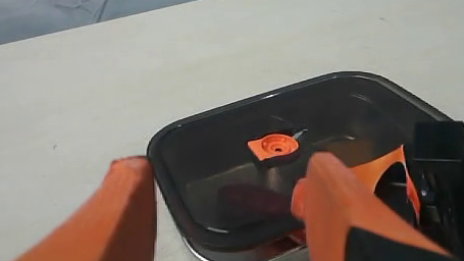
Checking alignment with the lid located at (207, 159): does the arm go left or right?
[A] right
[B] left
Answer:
B
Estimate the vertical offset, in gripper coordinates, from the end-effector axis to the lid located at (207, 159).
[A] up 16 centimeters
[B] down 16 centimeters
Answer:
B
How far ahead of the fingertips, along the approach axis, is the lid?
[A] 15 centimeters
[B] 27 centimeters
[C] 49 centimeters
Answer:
B
